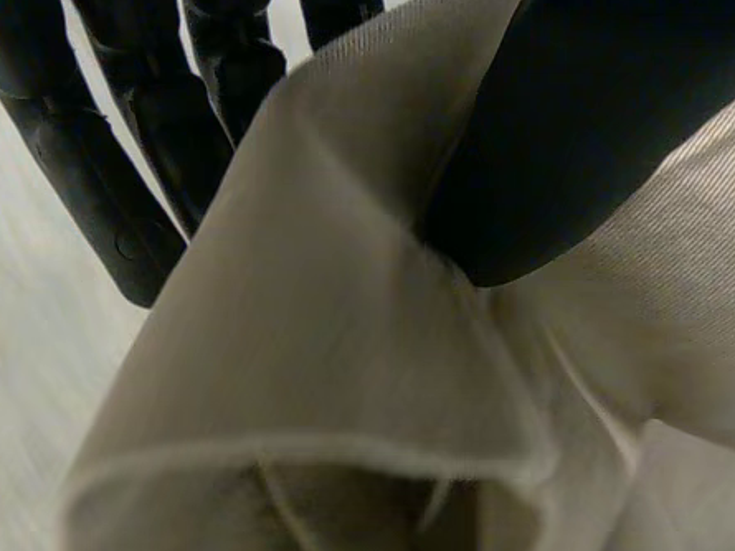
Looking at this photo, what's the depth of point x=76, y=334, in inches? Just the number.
24.3
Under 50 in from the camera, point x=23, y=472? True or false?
True
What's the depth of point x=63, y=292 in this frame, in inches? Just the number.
24.1
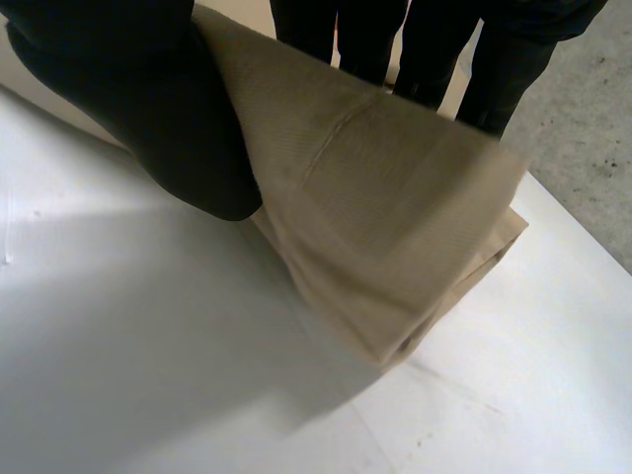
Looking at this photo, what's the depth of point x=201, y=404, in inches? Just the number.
4.3
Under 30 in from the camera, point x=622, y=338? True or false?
True
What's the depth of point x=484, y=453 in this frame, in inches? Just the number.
6.0
